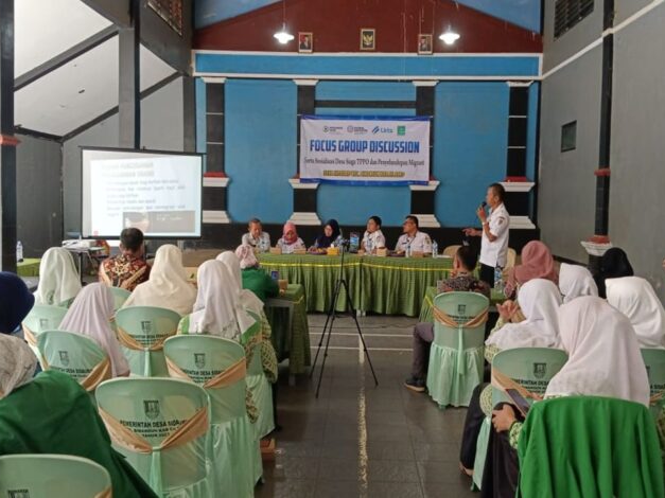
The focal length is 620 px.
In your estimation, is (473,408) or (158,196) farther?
(158,196)

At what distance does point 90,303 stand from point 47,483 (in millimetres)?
1641

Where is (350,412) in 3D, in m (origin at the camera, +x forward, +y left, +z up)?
(4.17, -0.12, -1.10)

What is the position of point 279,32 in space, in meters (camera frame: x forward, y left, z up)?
(10.04, 0.86, 3.51)

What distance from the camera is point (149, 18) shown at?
8.27 metres

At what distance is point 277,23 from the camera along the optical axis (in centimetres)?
1023

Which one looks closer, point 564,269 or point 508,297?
point 564,269

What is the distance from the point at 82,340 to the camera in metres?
2.65

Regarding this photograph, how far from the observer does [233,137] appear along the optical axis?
10.4 m

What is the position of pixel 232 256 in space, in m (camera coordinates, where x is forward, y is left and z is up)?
(3.79, 0.61, -0.05)

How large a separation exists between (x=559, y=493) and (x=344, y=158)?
8.77 meters

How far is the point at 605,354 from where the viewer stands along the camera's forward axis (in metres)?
1.93

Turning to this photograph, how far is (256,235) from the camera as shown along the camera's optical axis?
7.52m

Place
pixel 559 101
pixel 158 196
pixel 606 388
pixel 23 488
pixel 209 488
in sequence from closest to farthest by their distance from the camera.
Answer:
pixel 23 488, pixel 606 388, pixel 209 488, pixel 158 196, pixel 559 101

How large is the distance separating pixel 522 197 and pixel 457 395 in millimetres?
6554

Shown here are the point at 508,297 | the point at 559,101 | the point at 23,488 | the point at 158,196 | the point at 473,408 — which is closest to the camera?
the point at 23,488

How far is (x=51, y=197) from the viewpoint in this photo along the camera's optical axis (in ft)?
36.7

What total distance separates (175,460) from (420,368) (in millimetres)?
2778

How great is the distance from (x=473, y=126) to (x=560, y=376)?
8.66 m

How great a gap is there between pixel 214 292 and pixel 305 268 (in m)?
4.03

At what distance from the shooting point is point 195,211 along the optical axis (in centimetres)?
702

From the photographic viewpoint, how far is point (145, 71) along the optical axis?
9.76 metres
